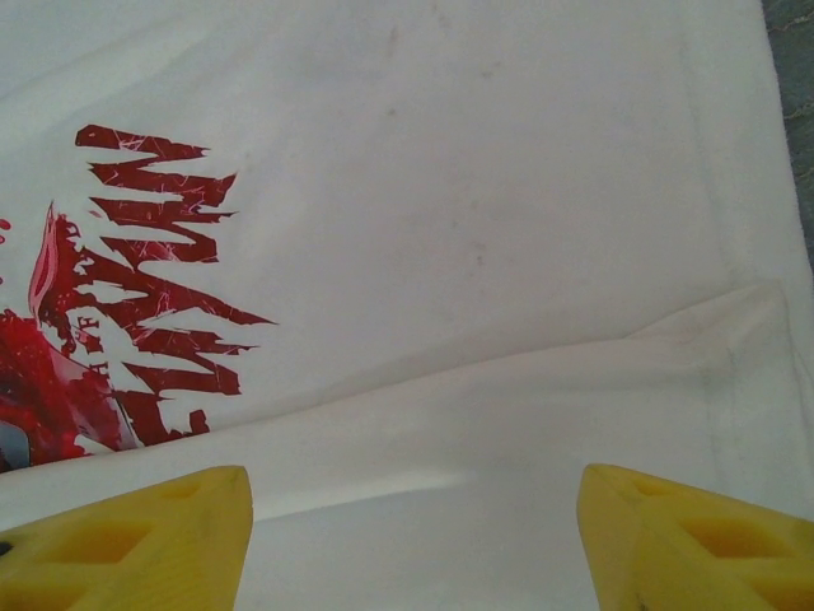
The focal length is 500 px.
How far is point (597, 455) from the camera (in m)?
0.155
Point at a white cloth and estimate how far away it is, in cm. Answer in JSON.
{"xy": [478, 194], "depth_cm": 16.2}
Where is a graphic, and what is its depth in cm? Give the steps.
Pixel: (64, 410)
Endpoints: (136, 135), (136, 446)
Size in the image = 446 − 135 = 311 px
Actual size ≈ 12.0 cm
Depth = focal length × actual size / size in the image = 500 × 12.0 / 311 = 19.3 cm
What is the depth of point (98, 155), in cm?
19.2
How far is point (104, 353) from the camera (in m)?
0.193
